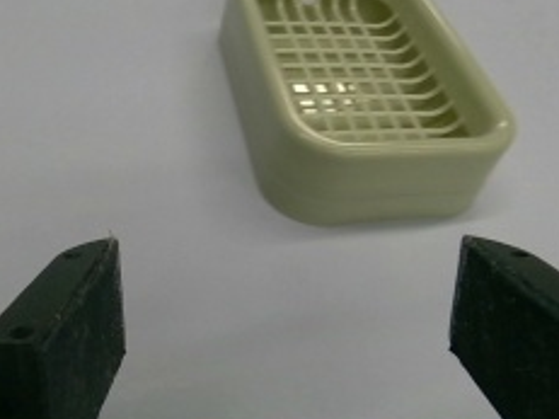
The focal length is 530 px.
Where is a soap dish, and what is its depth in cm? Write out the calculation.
Location: (364, 90)
Opposite edges: (231, 89), (494, 89)
Size in pixels = 494 - 231 = 263 px
Actual size: about 9.8 cm
Depth = focal length * actual size / size in pixels = 530 * 9.8 / 263 = 19.7 cm
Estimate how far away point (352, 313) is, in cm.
16.5
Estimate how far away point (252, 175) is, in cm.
19.3
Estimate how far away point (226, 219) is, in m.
0.180
